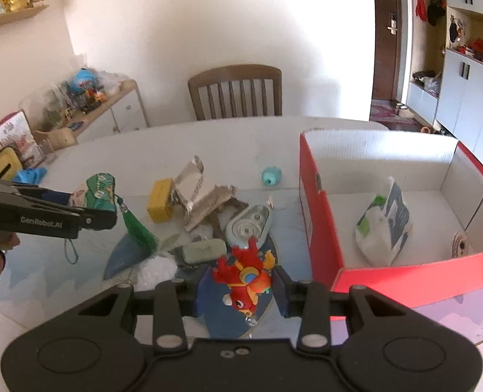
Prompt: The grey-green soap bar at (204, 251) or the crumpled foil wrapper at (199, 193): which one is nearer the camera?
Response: grey-green soap bar

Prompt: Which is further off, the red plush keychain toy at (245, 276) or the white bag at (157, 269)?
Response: white bag

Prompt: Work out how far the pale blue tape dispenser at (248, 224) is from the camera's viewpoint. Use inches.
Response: 12.4

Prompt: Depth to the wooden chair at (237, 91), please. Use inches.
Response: 45.5

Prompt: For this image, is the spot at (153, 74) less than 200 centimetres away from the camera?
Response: Yes.

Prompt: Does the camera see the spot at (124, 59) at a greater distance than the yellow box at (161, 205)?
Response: Yes.

